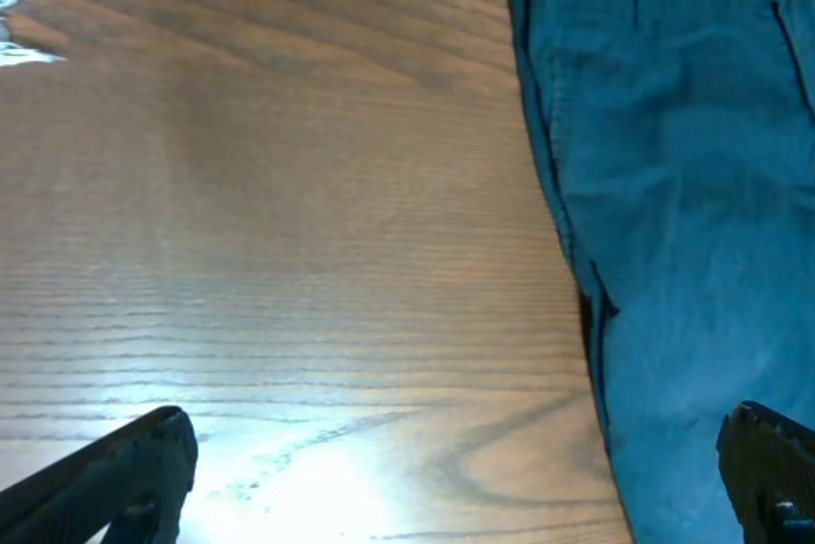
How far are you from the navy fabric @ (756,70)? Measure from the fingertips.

37.1 centimeters

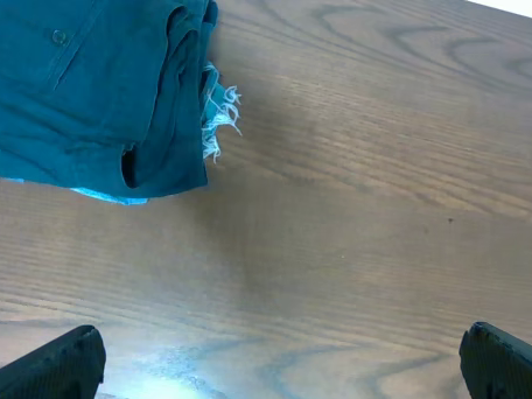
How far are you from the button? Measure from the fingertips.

40.7 centimeters

